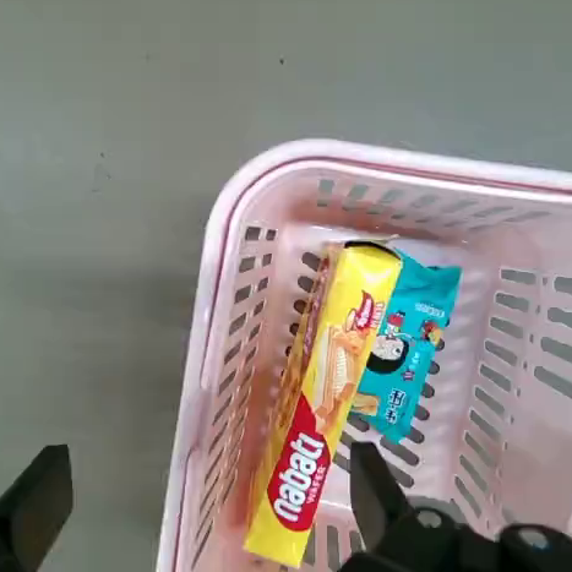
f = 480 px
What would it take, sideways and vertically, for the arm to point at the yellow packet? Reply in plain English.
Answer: The move is 72 millimetres to the right and 45 millimetres up.
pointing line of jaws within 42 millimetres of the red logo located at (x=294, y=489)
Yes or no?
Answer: No.
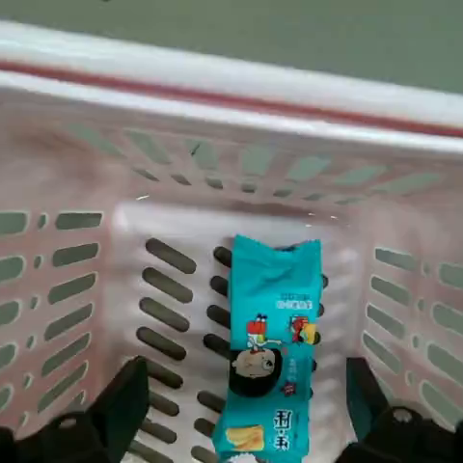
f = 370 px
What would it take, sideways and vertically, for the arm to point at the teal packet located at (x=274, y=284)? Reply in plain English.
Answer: The move is 10 millimetres to the right and 22 millimetres up.
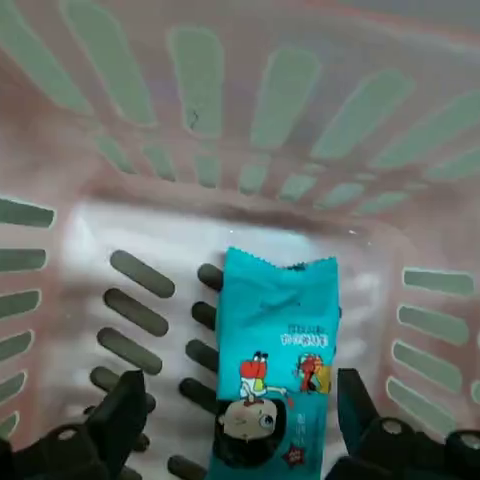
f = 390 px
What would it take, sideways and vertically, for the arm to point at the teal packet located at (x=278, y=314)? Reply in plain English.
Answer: The move is 14 millimetres to the right and 25 millimetres up.
